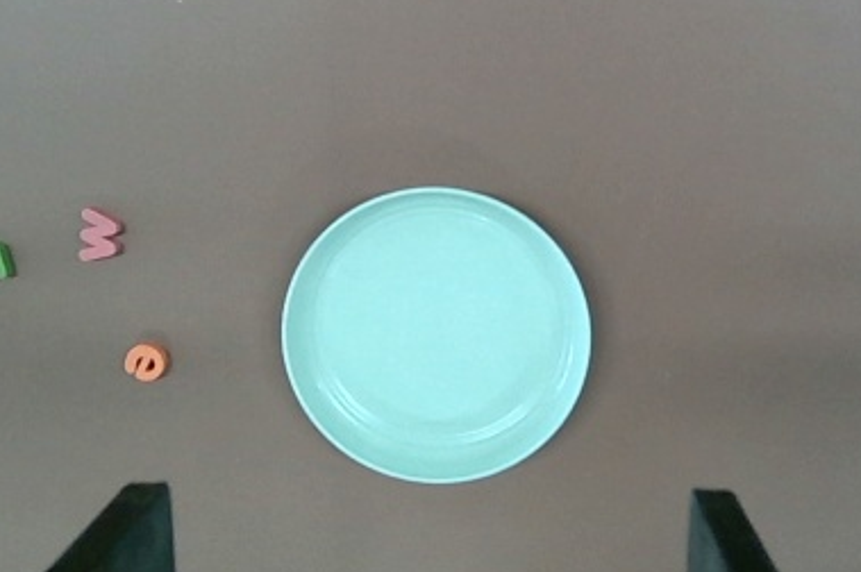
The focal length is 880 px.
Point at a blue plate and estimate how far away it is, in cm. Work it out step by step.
Position in the image: (437, 321)
Endpoints: (282, 335), (589, 335)
Size in pixels = 589 − 282 = 307 px
True size ≈ 19.8 cm
Depth = focal length × true size / size in pixels = 880 × 19.8 / 307 = 56.8 cm
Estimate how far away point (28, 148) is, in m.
0.57
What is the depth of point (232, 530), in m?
0.61
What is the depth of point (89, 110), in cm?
56.8
